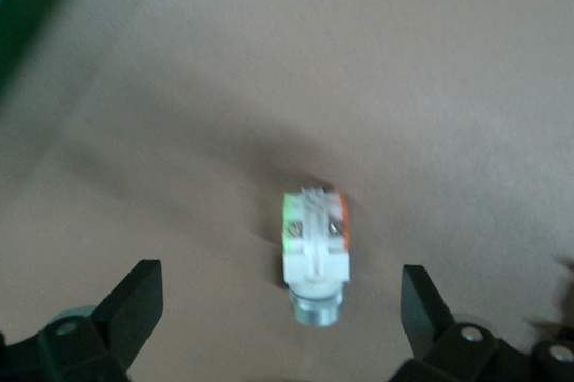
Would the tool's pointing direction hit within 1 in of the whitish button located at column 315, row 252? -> yes
